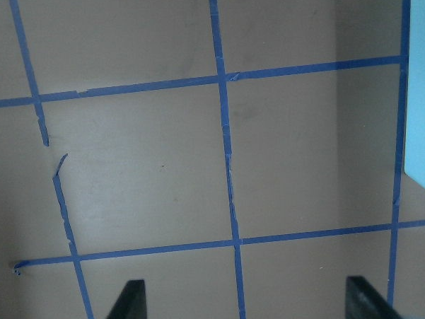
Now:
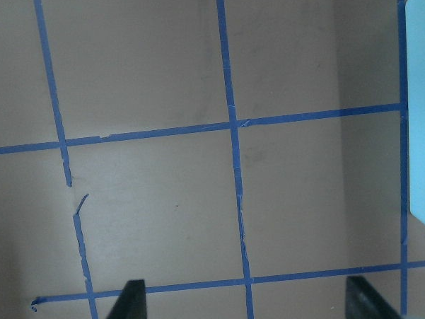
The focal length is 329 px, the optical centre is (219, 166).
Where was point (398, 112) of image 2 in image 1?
[398, 65]
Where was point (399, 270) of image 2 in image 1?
[389, 230]
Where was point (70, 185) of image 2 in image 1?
[47, 145]
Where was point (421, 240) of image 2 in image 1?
[414, 200]
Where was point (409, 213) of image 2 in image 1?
[403, 174]
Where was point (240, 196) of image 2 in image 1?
[228, 155]
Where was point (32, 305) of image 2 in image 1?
[15, 268]
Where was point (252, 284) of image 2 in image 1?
[241, 245]
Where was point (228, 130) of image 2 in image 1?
[216, 84]
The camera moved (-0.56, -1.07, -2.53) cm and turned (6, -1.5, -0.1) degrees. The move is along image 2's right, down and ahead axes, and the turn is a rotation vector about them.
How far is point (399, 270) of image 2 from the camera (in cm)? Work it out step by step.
In image 1: (389, 230)
Lens distortion: small
With the camera's turn undone = (389, 230) rotated by (-6, 1.5, 0.1) degrees = (405, 268)
Disparity in x = 405 - 399 = 6 px, too small to triangulate
Depth by eye ≈ 50.3 cm
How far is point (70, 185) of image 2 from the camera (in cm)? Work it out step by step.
In image 1: (47, 145)
Lens distortion: small
With the camera's turn undone = (47, 145) rotated by (-6, 1.5, 0.1) degrees = (58, 179)
Disparity in x = 58 - 70 = -12 px
Pixels from centre = 58 - 219 = -161 px
Depth = (focal length · move right - pixels from centre · move ahead) / disparity = (329 · (-0.56) - (-161) · (-2.53)) / (-12) = (-184.24 - 407.33) / (-12) = -591.57 / (-12) = 49.3 cm
